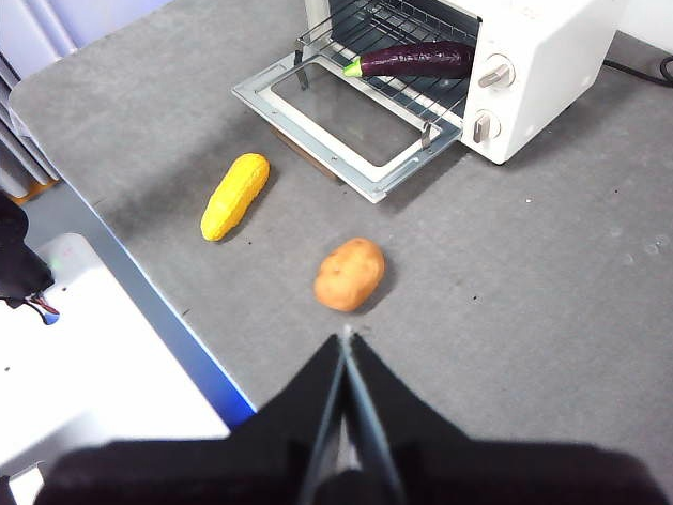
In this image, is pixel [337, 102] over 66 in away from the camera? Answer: nope
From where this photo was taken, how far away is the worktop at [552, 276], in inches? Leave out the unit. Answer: 21.2
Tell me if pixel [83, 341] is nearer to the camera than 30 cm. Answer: nope
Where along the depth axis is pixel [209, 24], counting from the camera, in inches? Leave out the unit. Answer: 33.0
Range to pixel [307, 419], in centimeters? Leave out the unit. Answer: 8.5
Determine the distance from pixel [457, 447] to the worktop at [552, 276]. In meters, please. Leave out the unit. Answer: 0.532
